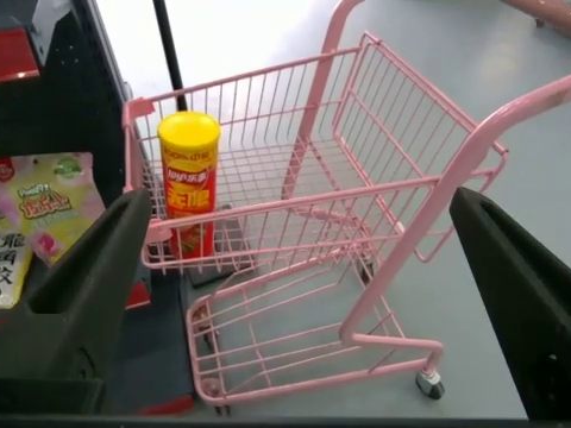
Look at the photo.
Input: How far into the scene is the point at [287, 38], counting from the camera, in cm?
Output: 251.3
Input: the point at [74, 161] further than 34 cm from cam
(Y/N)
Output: Y
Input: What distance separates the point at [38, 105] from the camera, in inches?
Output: 26.6
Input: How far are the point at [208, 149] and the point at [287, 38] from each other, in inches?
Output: 92.3
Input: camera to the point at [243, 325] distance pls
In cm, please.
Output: 110.4
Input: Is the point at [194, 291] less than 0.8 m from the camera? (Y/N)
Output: N
